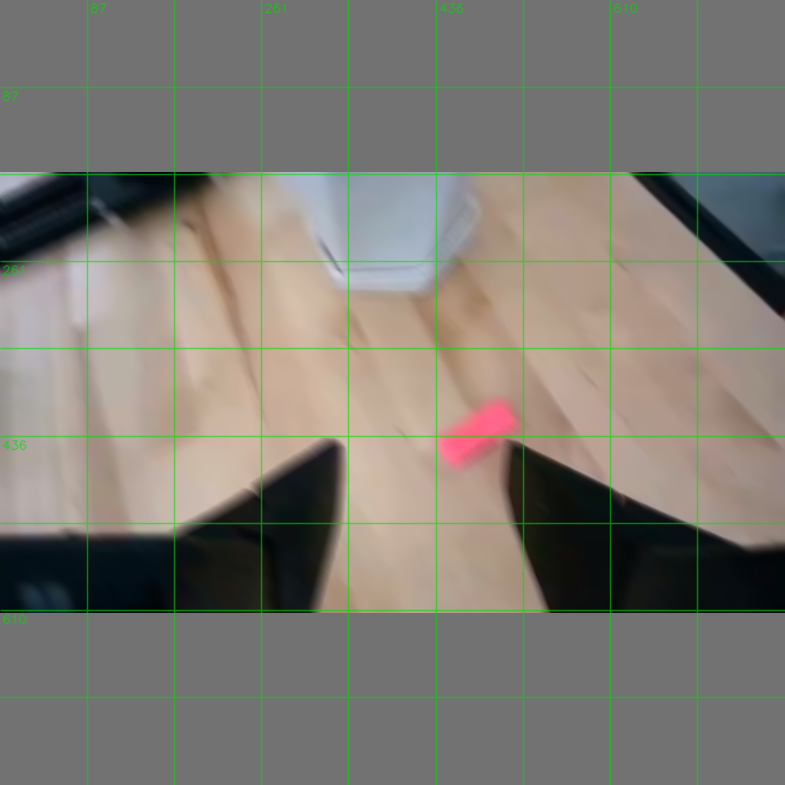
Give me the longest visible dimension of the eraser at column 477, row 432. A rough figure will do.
~5cm
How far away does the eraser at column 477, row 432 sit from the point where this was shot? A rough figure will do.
~25cm
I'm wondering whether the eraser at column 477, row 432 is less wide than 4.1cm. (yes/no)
yes
